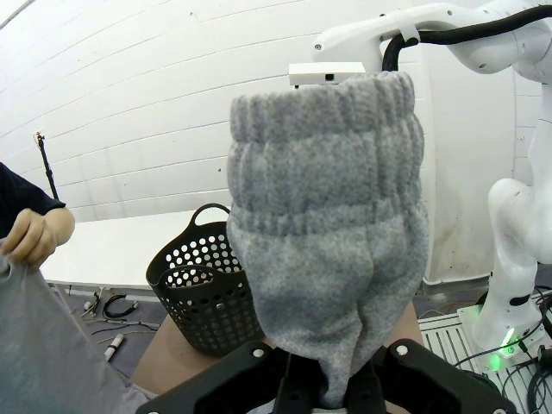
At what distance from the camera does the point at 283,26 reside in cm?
143.6

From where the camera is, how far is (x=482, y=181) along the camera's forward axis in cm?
151.2

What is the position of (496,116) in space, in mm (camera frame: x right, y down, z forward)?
(1221, -516, 1362)

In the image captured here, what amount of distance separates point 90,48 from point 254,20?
41.73 inches

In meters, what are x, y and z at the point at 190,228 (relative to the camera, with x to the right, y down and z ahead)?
(-0.205, 0.045, 0.732)

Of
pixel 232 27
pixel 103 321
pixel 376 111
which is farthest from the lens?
pixel 103 321

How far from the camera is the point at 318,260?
75mm

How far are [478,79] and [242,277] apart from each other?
1.597 metres

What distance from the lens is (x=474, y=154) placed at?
146.4 centimetres

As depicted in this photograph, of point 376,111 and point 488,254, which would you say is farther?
point 488,254

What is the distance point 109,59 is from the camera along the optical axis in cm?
156.1

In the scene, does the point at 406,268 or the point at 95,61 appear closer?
the point at 406,268

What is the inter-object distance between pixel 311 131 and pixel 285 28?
5.443ft

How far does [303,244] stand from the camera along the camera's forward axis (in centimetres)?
7.6

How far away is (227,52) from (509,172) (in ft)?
5.735

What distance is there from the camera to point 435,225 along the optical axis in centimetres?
165.5

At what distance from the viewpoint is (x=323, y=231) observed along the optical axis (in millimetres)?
75

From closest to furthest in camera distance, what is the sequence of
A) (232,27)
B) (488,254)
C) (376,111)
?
(376,111) → (232,27) → (488,254)

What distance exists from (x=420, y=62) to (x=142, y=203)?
1833 millimetres

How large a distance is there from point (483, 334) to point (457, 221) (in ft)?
3.997

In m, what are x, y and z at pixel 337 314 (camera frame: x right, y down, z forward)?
(0.017, 0.028, 0.079)

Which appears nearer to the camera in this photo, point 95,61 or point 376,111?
point 376,111

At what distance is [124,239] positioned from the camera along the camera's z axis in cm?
123.3
